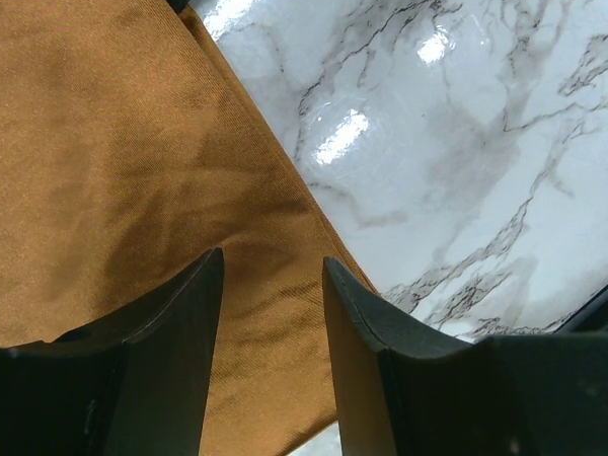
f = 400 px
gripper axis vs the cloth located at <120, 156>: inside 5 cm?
no
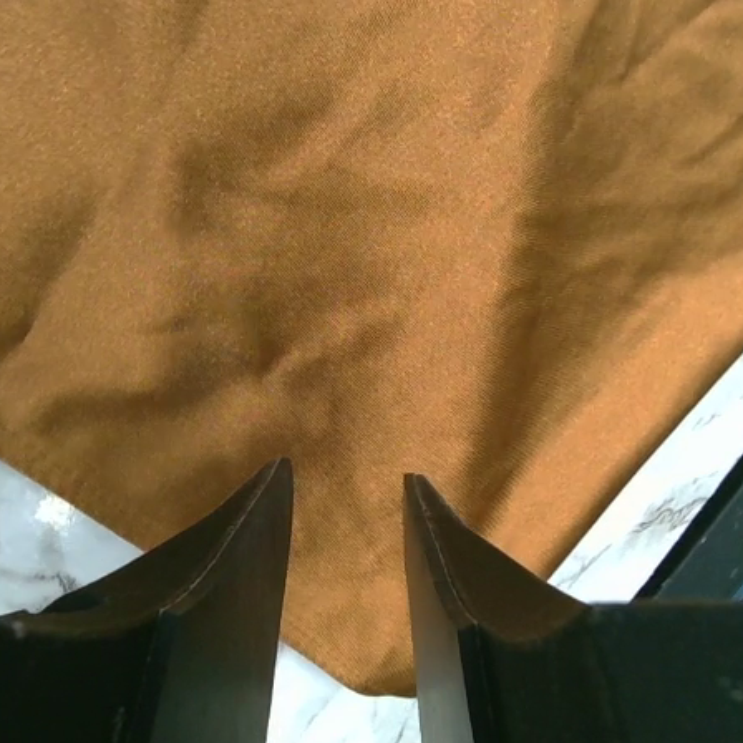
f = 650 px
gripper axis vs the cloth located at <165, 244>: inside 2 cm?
no
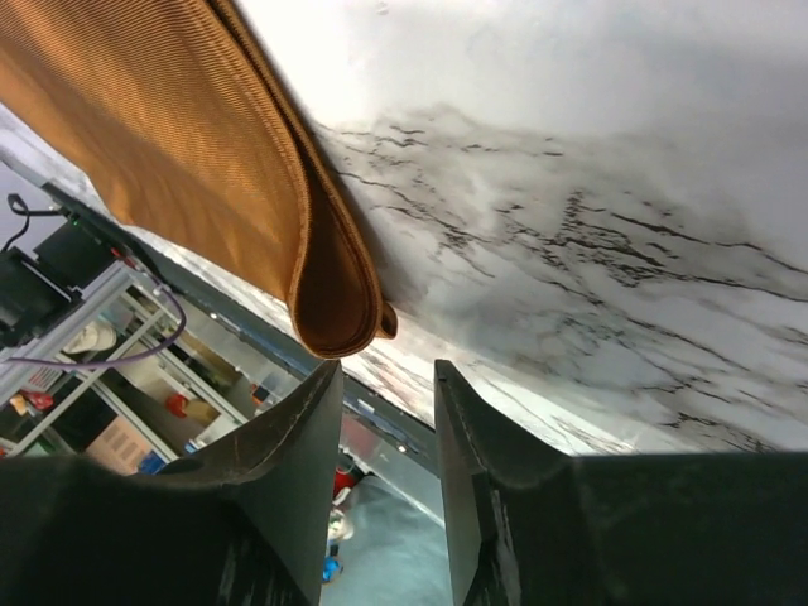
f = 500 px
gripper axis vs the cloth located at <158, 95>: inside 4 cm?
no
